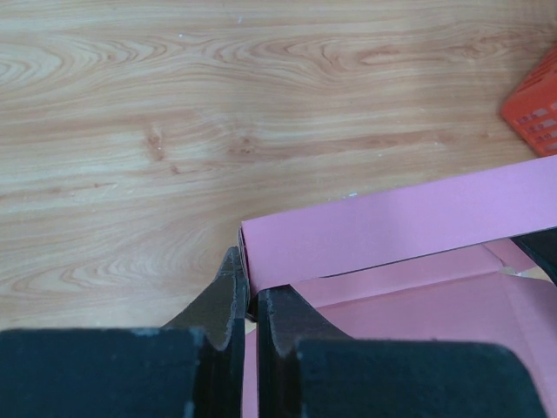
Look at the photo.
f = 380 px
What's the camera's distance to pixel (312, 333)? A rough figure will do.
7 cm
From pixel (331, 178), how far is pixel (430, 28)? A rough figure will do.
21 cm
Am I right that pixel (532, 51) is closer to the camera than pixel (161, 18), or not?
no
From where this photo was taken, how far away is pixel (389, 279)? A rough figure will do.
18 cm
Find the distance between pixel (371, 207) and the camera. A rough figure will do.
11 cm
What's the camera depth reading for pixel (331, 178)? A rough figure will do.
40 cm
